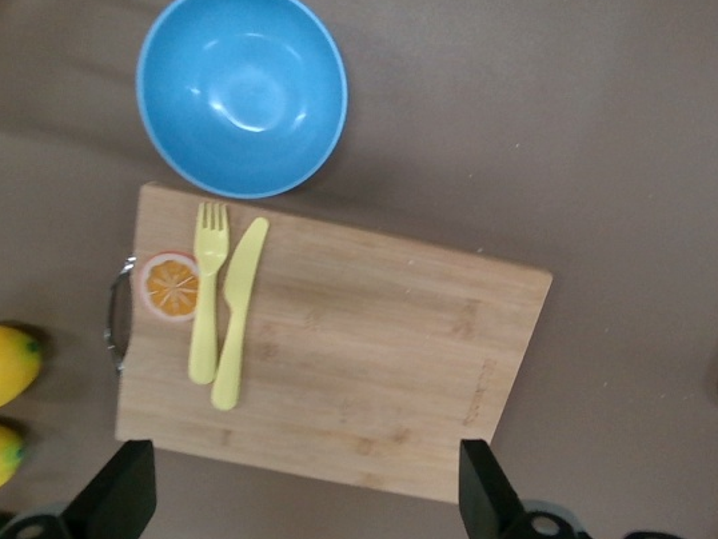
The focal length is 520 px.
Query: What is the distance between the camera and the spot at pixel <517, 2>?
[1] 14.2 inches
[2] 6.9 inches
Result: [1] 14.2 inches
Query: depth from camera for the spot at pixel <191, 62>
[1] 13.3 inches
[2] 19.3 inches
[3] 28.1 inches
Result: [1] 13.3 inches
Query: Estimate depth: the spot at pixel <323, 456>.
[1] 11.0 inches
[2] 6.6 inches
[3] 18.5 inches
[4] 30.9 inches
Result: [3] 18.5 inches
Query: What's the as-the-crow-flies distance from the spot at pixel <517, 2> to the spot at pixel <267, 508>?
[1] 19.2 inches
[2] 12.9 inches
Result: [1] 19.2 inches
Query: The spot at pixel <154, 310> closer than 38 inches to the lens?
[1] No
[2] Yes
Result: [2] Yes
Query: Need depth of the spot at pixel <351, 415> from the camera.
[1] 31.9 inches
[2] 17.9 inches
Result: [2] 17.9 inches
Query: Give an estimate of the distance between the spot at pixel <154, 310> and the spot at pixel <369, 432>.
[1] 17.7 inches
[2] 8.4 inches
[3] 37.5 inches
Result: [2] 8.4 inches
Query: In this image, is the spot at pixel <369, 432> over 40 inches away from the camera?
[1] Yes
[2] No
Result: [2] No
